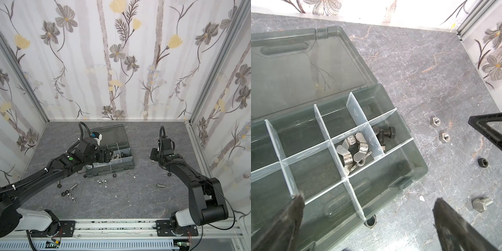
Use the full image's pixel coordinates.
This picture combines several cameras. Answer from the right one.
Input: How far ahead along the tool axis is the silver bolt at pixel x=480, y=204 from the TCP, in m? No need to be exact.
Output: In the pointing direction, the distance still to close between the jaws and the silver bolt at pixel x=480, y=204 is 0.14 metres.
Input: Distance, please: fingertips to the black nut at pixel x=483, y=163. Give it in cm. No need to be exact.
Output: Measured at the fingertips, my distance to the black nut at pixel x=483, y=163 is 41 centimetres.
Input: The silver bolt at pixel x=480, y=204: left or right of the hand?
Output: To reach the silver bolt at pixel x=480, y=204, the hand has to go right.
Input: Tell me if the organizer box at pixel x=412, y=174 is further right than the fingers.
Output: Yep
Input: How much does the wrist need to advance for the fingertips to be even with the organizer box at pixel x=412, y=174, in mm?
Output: The approach depth from the fingertips to the organizer box at pixel x=412, y=174 is about 146 millimetres.
